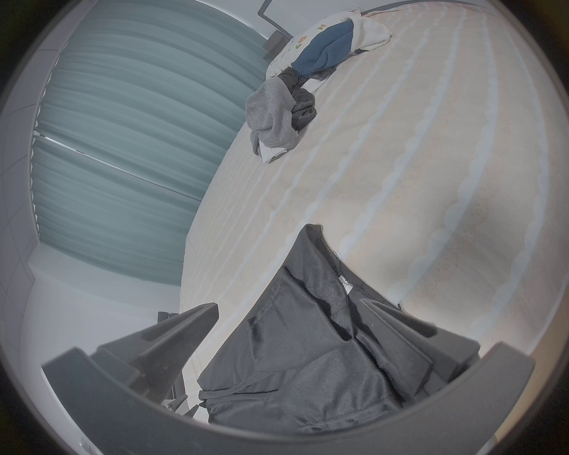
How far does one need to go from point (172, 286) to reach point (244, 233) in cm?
253.9

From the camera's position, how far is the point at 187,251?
1.08m

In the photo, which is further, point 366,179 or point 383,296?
point 366,179

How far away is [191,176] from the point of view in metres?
1.33

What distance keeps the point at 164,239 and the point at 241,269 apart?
6.033 feet

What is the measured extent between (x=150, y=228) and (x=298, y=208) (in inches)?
76.90

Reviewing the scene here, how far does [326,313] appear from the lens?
0.15 m

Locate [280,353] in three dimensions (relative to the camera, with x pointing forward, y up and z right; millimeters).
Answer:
(170, -167, -5)

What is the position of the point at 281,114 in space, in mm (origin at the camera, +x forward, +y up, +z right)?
(279, 238, -5)

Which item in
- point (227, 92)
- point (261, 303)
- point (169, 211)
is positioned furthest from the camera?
point (169, 211)

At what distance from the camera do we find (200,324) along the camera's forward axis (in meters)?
0.07

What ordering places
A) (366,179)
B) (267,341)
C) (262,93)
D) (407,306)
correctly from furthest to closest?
(262,93) → (267,341) → (366,179) → (407,306)

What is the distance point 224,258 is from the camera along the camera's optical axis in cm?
42.7

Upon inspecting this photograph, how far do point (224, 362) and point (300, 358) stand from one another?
24.1 centimetres

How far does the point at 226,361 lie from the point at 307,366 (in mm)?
233

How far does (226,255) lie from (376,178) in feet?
1.32

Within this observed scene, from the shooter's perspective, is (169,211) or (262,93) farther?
(169,211)

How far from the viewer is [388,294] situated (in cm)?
12.1

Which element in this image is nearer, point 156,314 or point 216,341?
point 216,341

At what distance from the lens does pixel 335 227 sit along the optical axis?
189mm

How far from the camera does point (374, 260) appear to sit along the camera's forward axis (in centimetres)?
14.2

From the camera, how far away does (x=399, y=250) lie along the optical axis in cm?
12.5

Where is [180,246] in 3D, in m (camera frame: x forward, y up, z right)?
(1.718, -0.241, -1.322)
